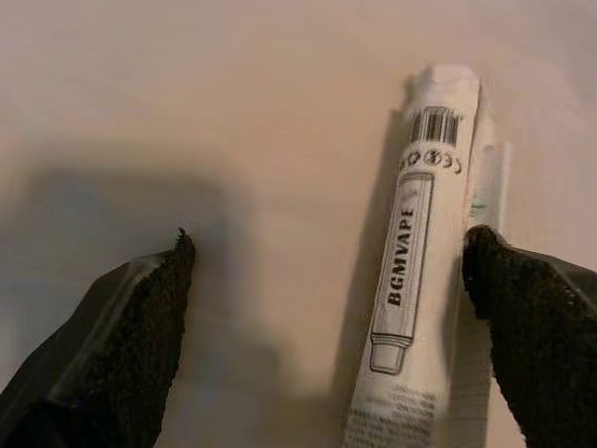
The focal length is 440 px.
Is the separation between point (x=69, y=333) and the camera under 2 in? No.
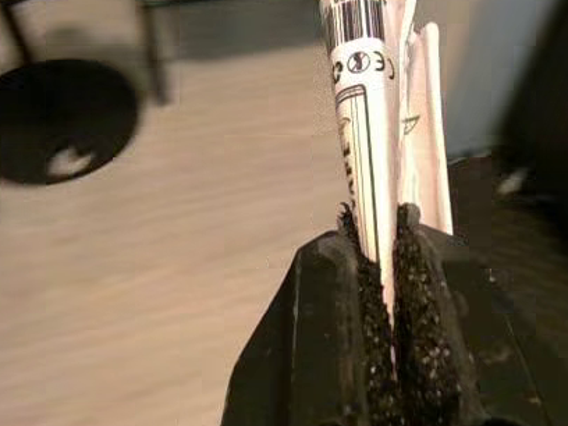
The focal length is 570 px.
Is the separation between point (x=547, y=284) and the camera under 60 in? Yes.
